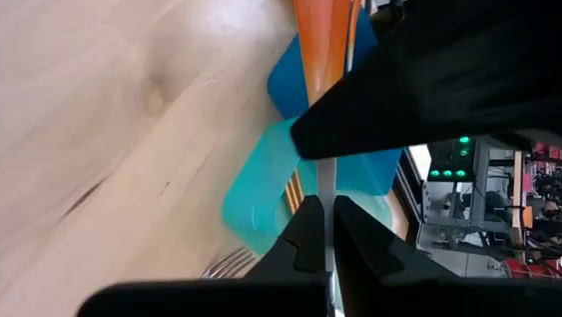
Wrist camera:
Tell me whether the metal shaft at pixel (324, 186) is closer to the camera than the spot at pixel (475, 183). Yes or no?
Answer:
Yes.
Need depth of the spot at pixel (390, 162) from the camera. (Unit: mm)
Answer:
393 millimeters.
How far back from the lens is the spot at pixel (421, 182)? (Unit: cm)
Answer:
61.2 centimeters.
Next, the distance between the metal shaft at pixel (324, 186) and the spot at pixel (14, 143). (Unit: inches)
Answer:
6.5 inches.
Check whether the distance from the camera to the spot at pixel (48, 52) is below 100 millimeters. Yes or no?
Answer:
No.
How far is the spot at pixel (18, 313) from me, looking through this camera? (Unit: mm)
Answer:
167 millimeters.
